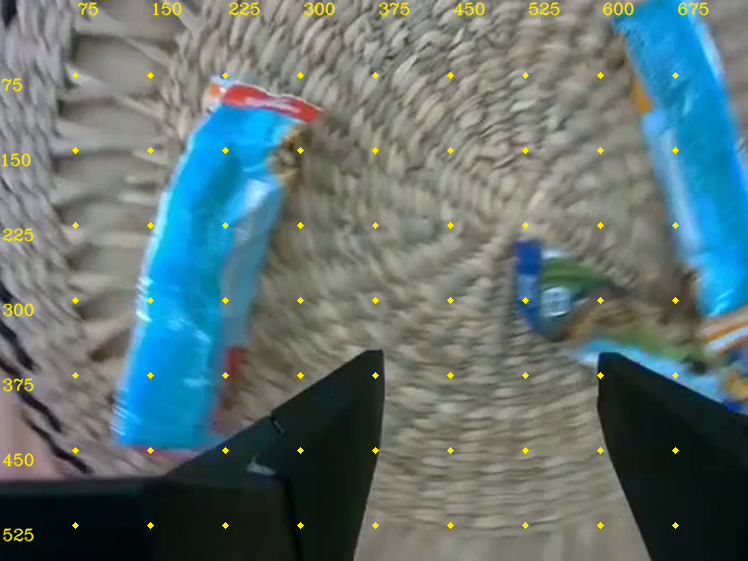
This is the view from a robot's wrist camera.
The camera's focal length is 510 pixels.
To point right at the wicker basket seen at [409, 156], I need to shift 2 cm left and 4 cm up.
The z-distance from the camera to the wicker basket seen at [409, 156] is 18 cm.
